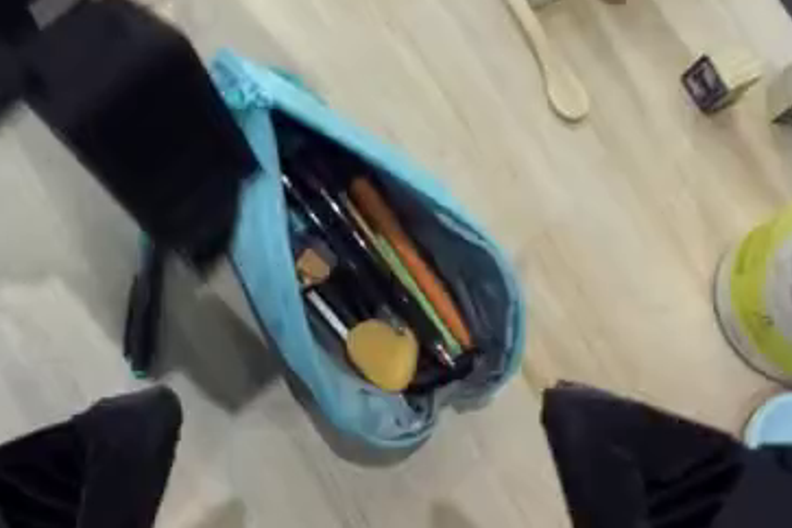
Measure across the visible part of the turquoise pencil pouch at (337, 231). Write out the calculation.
Actual span ≈ 22.2 cm
Edges: (214, 61), (466, 407)
Apparent span = √((466 − 214)² + (407 − 61)²) = 428 px
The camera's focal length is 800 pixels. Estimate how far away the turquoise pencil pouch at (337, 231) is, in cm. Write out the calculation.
Depth = focal length × actual span ÷ apparent span = 800 × 22.2 ÷ 428 = 41.5 cm
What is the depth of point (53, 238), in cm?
44.3
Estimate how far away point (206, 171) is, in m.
0.22
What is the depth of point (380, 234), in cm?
43.5
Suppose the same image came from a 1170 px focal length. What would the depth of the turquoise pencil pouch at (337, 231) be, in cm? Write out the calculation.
Depth = focal length × actual span ÷ apparent span = 1170 × 22.2 ÷ 428 = 60.7 cm
